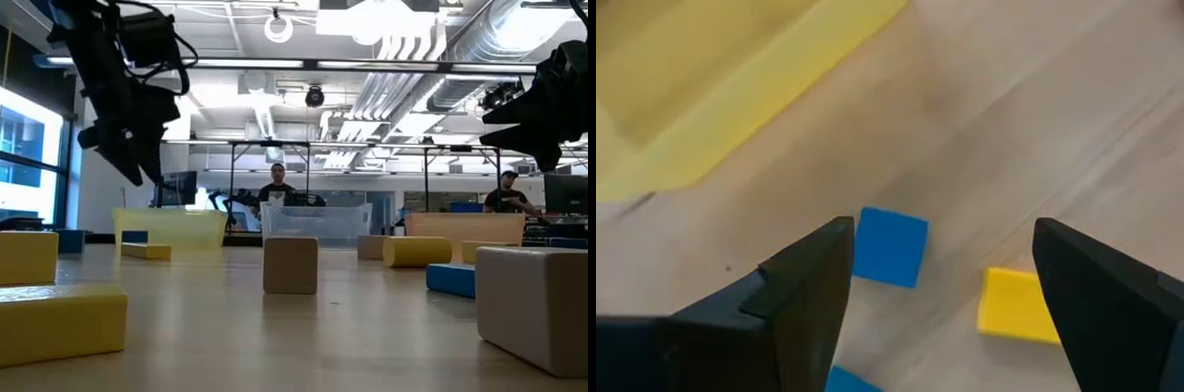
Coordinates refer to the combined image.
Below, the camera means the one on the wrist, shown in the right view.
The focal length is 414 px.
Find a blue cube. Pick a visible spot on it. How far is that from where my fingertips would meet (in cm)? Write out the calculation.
Where the fingertips would meet: pixel (952, 238), depth ≈ 11.0 cm
Blue cube: pixel (890, 246), depth ≈ 18.2 cm
Forward = object depth - fingertip depth = 18.2 - 11.0 = 7.2 cm
Right of the fingertips ≈ -2.1 cm
Down from the fingertips ≈ 1.6 cm
Distance = √(forward² + right² + down²) = √(7.2² + (-2.1)² + 1.6²) = 7.7 cm
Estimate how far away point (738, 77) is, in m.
0.144
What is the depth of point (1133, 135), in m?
0.212
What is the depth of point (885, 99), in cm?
21.2
